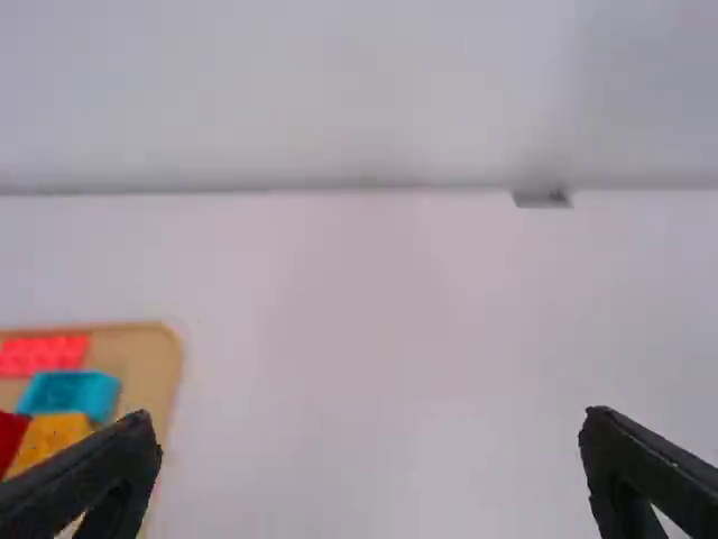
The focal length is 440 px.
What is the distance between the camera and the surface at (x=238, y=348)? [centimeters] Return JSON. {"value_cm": 36.0}
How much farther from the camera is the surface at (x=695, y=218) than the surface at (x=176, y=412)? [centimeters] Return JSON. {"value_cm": 16.2}
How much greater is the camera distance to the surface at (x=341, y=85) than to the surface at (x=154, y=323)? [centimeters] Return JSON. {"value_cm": 7.4}
